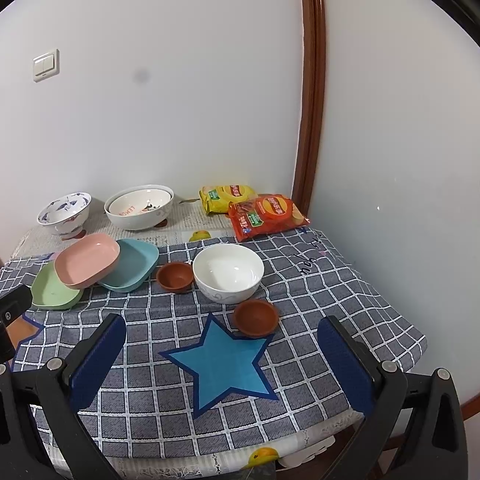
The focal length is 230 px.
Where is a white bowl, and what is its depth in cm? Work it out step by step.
Location: (228, 272)
Endpoints: (193, 273), (263, 273)
Size in the image = 263 - 193 = 70 px
Real size ≈ 12.0 cm
Distance = focal length · real size / size in the image = 230 · 12.0 / 70 = 39.4 cm
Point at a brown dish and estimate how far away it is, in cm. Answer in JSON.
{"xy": [175, 277], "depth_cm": 42.8}
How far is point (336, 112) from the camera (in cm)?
51.2
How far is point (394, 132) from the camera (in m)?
0.35
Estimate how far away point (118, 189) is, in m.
0.65
